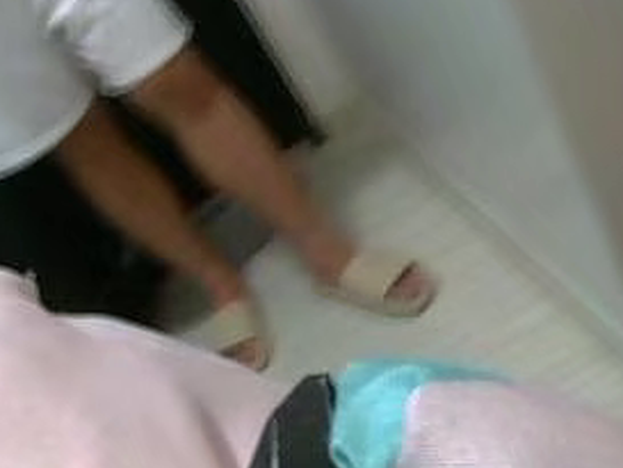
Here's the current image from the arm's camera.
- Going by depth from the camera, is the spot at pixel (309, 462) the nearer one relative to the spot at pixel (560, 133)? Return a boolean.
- True
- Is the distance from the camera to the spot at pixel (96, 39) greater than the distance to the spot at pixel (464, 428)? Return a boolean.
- True
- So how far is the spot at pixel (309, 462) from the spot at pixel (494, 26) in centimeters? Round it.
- 89 centimetres
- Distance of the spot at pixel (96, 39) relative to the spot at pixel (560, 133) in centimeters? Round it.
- 67 centimetres
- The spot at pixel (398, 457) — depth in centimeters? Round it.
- 8 centimetres
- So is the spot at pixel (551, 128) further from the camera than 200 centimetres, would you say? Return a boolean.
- False
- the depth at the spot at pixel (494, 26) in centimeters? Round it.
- 92 centimetres
